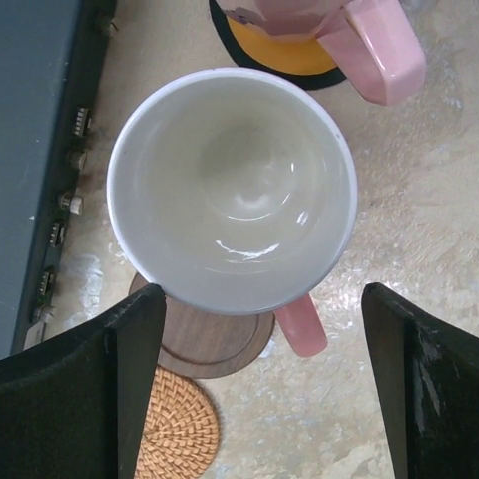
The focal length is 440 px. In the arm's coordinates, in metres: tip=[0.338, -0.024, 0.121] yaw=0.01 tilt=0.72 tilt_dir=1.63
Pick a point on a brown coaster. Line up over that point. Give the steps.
Brown coaster: at (212, 344)
Where the gripper would land: (264, 286)
Offset right in the picture ≈ -0.039 m
Offset up in the picture ≈ -0.066 m
Picture right, in the arm's axes = (cos(yaw), sin(yaw)) = (cos(0.01), sin(0.01)) = (1.000, 0.010)
Picture up, in the arm's axes = (-sin(yaw), cos(yaw)) = (-0.010, 1.000)
Move = offset right × picture right + offset up × picture up = -0.039 × (1.000, 0.010) + (-0.066) × (-0.010, 1.000) = (-0.038, -0.066) m
New position = tip + move = (0.338, -0.024) + (-0.038, -0.066) = (0.300, -0.090) m
Length of the move = √((-0.038)² + (-0.066)²) = 0.076 m
Lined up to begin with (within 0.02 m)? 0.076 ≥ 0.02, so no
